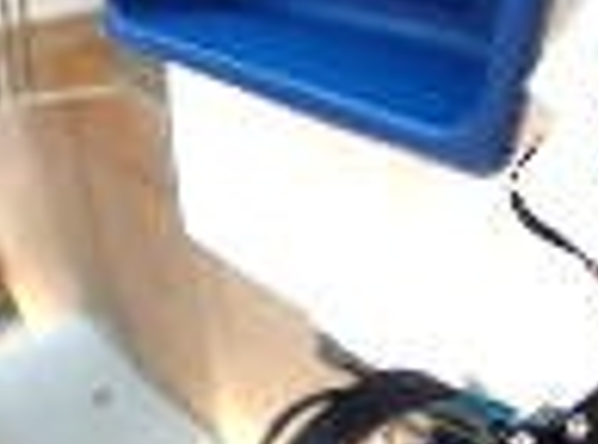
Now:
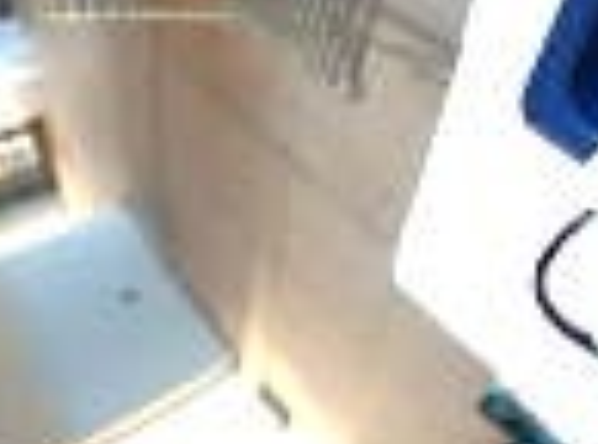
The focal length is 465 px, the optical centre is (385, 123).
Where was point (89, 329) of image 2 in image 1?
[70, 438]
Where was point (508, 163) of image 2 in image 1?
[210, 105]
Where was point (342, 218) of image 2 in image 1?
hidden
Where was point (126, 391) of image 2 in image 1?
out of view
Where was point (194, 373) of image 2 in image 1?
out of view
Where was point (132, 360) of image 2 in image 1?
out of view
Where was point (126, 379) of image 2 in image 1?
out of view
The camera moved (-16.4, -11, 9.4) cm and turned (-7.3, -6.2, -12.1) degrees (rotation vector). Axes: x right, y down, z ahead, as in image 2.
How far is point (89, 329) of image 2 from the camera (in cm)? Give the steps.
In image 1: (70, 438)
Lens distortion: too large to triangulate
Estimated depth ≈ 287.8 cm
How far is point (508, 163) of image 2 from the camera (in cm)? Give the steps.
In image 1: (210, 105)
Lens distortion: too large to triangulate
Estimated depth ≈ 27.4 cm
